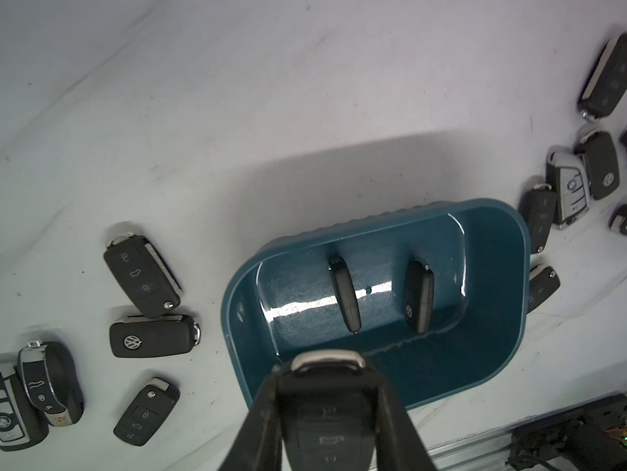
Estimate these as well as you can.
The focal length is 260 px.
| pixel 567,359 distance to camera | 34.7 cm |
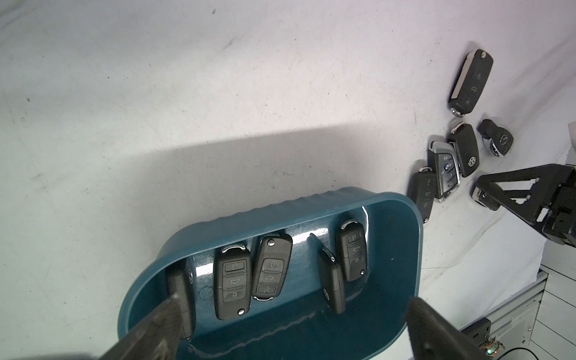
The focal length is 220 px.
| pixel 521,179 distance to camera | 27.4 cm |
